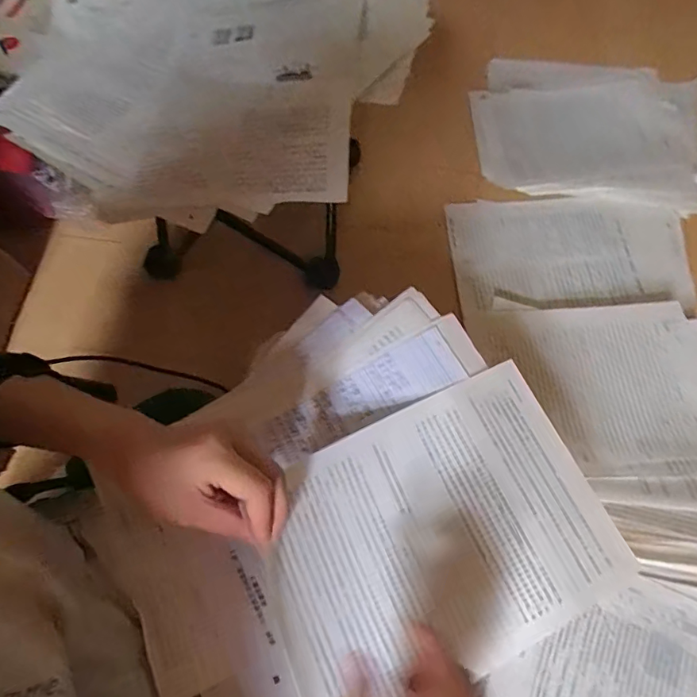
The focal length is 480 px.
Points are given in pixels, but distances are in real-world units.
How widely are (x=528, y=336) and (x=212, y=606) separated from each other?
43.2 cm

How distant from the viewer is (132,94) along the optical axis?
47.8cm

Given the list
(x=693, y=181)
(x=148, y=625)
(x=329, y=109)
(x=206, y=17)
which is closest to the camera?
(x=148, y=625)

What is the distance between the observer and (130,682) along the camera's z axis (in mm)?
346

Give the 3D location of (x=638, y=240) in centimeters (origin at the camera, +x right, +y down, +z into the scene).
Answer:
(40.6, -15.0, 63.7)

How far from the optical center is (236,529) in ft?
1.015

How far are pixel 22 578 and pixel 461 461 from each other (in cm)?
29.1

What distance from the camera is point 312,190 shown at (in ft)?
1.288

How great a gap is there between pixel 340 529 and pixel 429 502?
0.073 m

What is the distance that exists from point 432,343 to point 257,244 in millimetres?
317

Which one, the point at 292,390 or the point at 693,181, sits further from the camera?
the point at 693,181

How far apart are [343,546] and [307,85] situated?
0.398m

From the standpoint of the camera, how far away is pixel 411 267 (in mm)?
706

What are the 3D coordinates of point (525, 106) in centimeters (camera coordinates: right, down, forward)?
(28.1, -38.0, 73.3)

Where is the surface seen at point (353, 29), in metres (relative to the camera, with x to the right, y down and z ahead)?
(0.007, -0.308, 0.464)

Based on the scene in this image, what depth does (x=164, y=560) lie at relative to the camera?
0.379m

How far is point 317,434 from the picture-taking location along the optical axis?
40.4 centimetres

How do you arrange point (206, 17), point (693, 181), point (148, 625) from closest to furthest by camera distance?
point (148, 625) < point (206, 17) < point (693, 181)

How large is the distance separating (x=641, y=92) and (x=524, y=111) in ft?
0.635

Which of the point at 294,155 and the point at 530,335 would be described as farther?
the point at 530,335

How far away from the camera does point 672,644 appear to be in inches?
17.26

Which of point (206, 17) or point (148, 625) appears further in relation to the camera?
point (206, 17)

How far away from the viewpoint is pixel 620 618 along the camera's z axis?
17.77 inches
